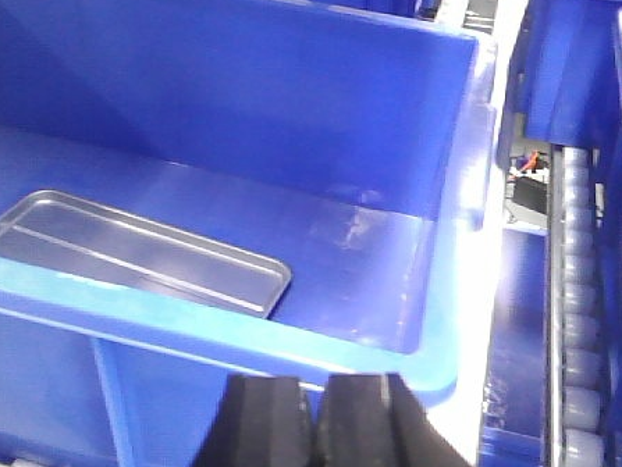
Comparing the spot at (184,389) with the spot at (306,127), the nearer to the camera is the spot at (184,389).
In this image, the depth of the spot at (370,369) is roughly 10.1 inches.
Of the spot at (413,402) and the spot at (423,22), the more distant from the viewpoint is the spot at (423,22).
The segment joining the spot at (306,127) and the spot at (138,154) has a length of 6.7 inches.
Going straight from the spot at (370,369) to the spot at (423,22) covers 13.1 inches.
